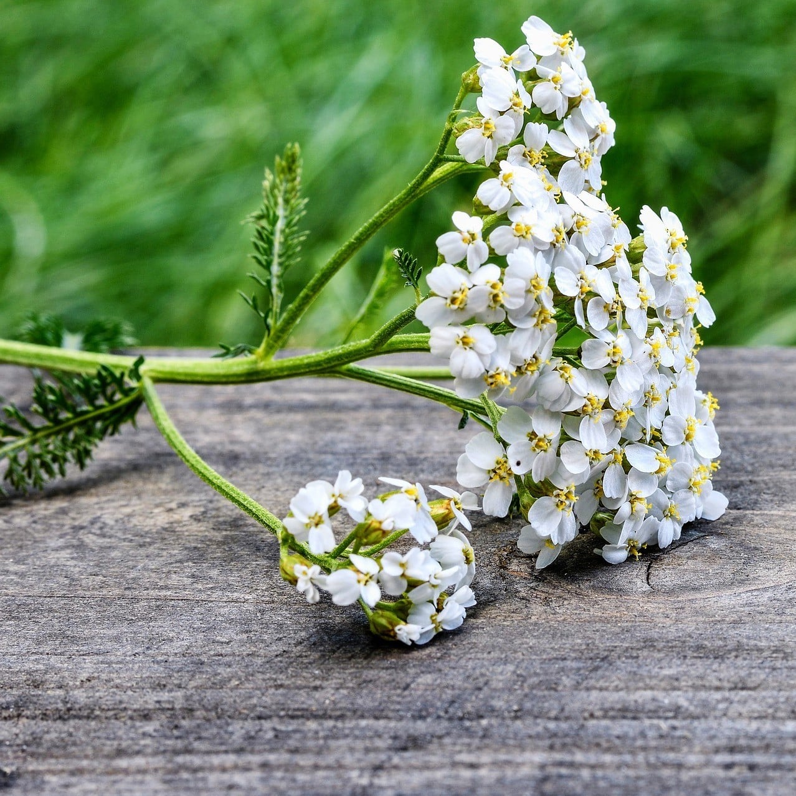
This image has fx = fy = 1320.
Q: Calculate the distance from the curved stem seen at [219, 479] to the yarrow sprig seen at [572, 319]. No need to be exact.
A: Straight line: 0.04 meters.
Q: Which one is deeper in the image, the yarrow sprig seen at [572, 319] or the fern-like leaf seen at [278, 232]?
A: The more distant is the fern-like leaf.
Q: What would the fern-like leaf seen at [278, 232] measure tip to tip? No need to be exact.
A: My estimate is 0.02 meters.
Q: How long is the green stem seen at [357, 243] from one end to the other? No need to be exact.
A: About 0.03 meters, I think.
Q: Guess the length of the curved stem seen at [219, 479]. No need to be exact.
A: Best guess, 0.03 meters.
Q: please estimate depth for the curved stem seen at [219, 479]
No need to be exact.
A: Estimated at 0.13 meters.
